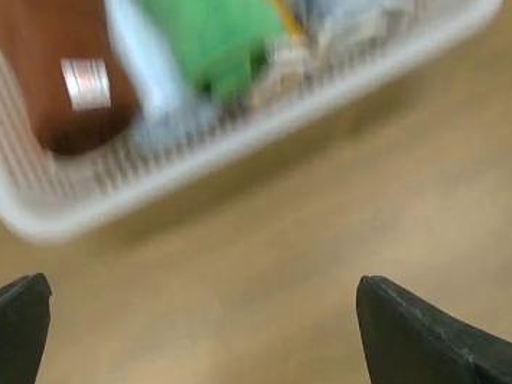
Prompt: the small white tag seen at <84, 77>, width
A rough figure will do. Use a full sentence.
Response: In reality, the small white tag seen at <84, 77> is 1in wide.

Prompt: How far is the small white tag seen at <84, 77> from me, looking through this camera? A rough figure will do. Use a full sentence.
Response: Relative to the camera, the small white tag seen at <84, 77> sits at a depth of 13in.

